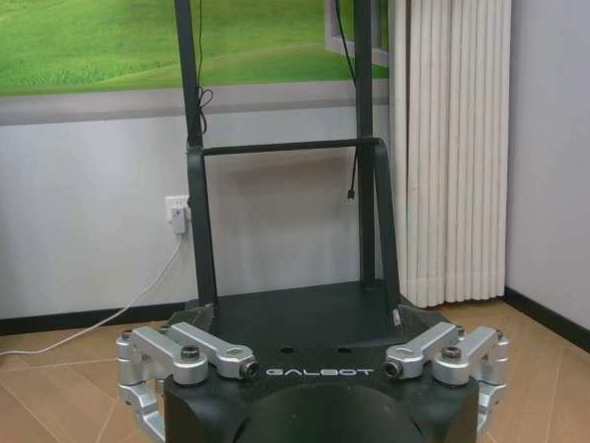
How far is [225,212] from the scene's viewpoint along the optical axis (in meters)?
1.323

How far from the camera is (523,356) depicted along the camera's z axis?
1053mm

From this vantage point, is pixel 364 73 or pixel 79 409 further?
pixel 364 73

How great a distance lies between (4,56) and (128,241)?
0.657 metres

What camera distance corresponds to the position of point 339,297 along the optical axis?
1.267m

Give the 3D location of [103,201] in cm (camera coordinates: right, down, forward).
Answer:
(-62.9, -6.7, 126.0)

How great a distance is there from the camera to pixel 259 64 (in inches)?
48.88

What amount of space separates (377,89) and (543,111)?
0.493 m

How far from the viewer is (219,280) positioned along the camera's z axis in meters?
1.366

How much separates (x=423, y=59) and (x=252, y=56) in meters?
0.522

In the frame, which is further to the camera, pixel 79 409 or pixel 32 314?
pixel 32 314

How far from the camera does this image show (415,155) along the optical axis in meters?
1.219

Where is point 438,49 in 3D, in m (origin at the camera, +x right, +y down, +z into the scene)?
(0.426, -0.513, 1.166)

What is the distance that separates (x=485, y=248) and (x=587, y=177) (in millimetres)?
372

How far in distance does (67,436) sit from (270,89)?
1.078 metres

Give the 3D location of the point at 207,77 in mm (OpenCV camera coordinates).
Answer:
(-277, -456, 1228)

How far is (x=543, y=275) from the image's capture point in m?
1.201

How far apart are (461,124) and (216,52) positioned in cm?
79.7

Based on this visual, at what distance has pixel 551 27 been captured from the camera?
1082 millimetres

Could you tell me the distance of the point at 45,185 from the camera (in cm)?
122.5

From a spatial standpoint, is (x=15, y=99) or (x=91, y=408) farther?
(x=15, y=99)

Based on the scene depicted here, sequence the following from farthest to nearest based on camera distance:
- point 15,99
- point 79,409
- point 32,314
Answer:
1. point 32,314
2. point 15,99
3. point 79,409

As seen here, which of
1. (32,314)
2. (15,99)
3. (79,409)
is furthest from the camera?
(32,314)
